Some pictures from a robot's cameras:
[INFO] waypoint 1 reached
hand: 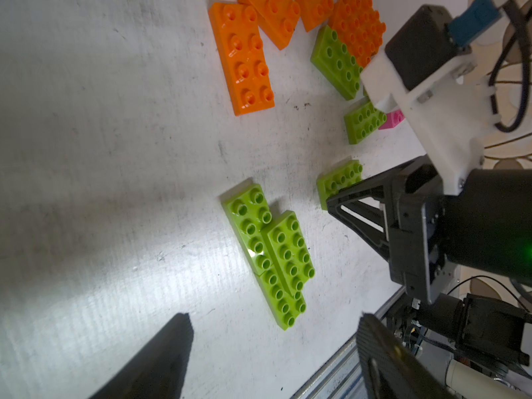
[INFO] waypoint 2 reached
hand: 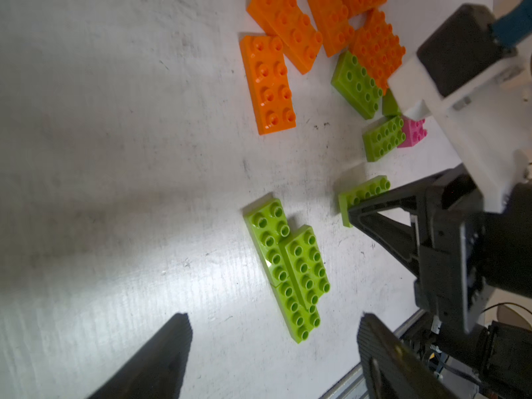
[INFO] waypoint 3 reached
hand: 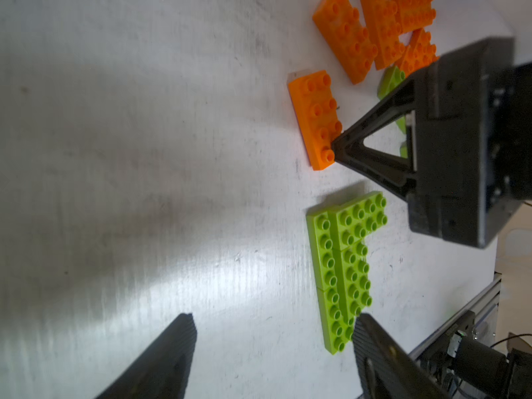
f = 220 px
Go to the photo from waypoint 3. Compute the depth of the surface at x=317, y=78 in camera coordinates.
16.2 centimetres

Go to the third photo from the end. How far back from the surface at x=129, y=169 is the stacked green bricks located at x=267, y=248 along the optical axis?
4.9 centimetres

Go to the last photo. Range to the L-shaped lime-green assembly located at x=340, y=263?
18.4 centimetres

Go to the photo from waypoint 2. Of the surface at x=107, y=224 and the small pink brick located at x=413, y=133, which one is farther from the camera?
the small pink brick located at x=413, y=133

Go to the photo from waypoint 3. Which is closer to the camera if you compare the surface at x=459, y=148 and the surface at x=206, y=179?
the surface at x=459, y=148

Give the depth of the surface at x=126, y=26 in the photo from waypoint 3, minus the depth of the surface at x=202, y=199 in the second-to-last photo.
-4.7 centimetres

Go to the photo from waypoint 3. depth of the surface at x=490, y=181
8.3 centimetres

